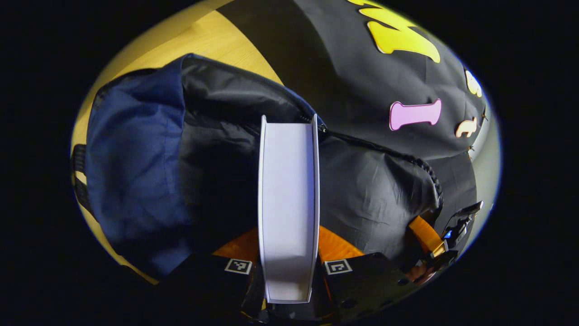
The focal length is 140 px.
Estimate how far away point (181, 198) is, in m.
0.10
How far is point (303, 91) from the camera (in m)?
0.42
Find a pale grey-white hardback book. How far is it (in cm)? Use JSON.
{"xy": [287, 199], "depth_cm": 9.3}
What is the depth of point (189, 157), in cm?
11.4
